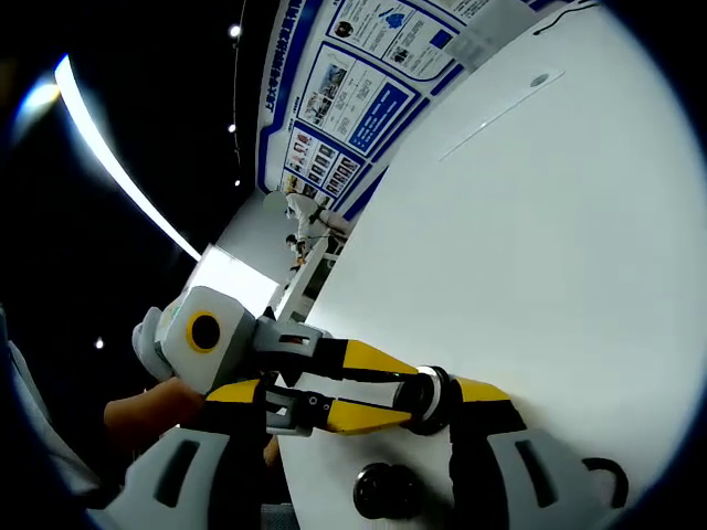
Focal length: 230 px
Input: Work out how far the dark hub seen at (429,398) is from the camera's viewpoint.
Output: It's about 0.111 m away.
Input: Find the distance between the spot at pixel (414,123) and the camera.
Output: Roughly 1.897 m.
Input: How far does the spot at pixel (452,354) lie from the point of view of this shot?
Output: That's 0.139 m.
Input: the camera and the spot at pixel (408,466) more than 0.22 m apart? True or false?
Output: False.
